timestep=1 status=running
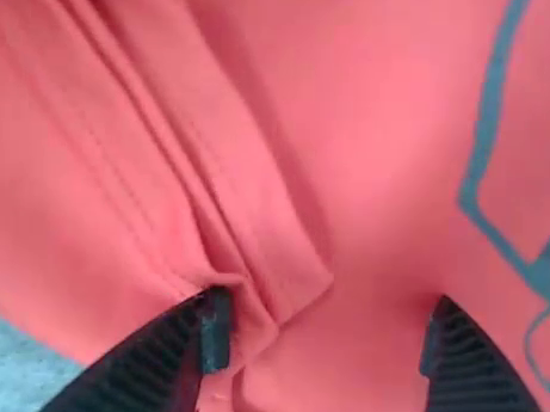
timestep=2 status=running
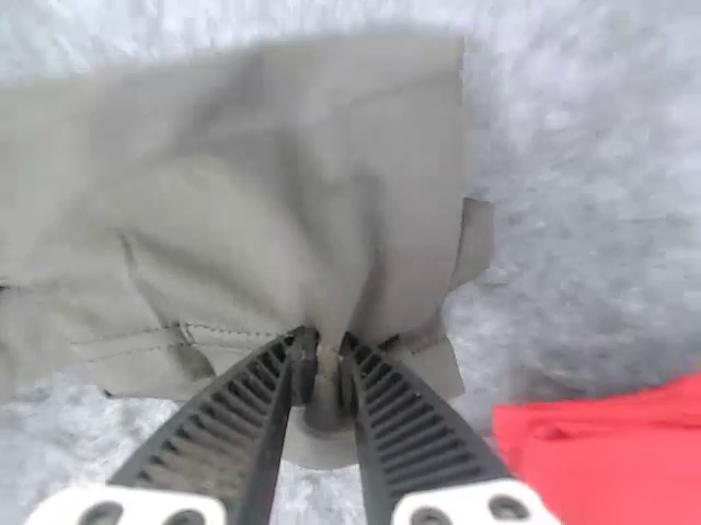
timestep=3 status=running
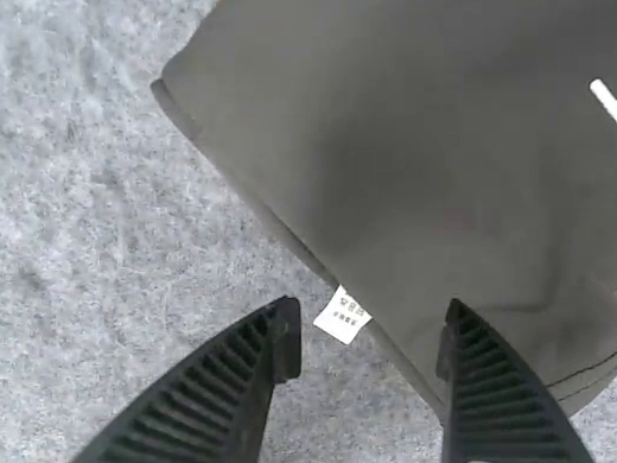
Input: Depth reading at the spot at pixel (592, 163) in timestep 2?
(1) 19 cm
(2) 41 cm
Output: 1
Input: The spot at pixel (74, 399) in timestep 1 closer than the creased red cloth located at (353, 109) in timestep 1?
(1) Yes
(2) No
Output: 1
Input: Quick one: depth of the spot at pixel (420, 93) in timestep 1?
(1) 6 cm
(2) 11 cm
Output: 2
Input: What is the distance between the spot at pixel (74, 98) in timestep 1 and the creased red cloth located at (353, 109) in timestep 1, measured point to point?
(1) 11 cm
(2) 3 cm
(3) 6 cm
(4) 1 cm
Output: 3
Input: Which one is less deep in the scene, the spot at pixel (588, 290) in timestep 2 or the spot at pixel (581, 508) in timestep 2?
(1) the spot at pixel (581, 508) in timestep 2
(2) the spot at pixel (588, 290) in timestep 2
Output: 1
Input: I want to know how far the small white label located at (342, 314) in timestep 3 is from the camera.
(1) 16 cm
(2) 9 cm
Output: 1
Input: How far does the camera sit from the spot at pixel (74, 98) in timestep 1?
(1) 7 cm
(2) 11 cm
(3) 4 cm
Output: 2
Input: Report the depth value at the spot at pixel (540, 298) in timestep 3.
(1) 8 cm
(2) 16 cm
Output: 2
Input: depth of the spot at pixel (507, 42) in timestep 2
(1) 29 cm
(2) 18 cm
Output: 2
